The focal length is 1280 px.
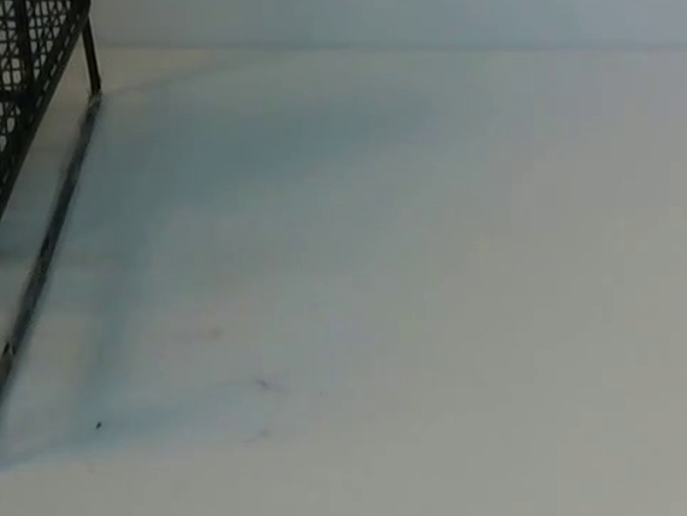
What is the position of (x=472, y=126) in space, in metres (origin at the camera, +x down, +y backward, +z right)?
(-0.053, -0.524, 0.052)

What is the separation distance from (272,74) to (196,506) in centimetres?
26.4

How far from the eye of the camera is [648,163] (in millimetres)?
495

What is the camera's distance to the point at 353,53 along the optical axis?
583mm

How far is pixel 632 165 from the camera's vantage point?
1.624 ft

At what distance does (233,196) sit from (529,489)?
7.24 inches

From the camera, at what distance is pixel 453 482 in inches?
13.85

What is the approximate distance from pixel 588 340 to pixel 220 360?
116 mm

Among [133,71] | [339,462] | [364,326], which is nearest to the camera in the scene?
[339,462]

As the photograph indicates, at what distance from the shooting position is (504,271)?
0.437 m

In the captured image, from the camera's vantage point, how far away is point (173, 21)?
1.911 feet

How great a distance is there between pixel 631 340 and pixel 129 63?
0.279 metres

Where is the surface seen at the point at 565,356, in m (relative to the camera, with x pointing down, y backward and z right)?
(0.031, -0.397, 0.069)

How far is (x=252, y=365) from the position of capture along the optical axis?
1.305 feet

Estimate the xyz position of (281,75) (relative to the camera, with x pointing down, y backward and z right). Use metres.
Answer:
(-0.079, -0.565, -0.027)

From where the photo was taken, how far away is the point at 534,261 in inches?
17.39

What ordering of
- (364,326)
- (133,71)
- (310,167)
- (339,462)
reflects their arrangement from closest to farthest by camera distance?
(339,462)
(364,326)
(310,167)
(133,71)

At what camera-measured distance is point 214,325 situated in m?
0.415

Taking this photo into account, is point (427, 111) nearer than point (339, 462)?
No

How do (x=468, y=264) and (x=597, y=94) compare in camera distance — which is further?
(x=597, y=94)

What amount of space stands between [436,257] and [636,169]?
99mm

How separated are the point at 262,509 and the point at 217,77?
0.879ft

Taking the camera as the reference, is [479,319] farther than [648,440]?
Yes
